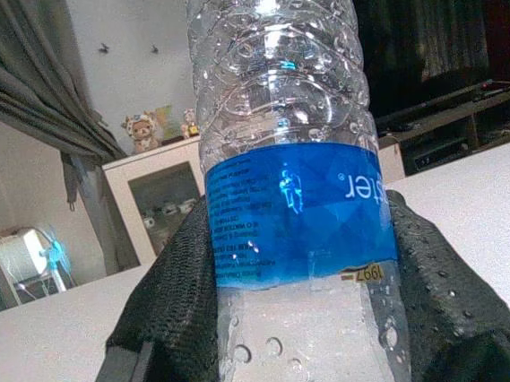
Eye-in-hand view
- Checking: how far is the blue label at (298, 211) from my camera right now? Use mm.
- 68 mm
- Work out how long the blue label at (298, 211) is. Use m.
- 0.038 m
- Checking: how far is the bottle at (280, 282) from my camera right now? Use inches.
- 2.7 in
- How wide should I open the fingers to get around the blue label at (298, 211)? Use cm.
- 2.6 cm
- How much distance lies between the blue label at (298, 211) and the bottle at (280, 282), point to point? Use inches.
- 0.5 in
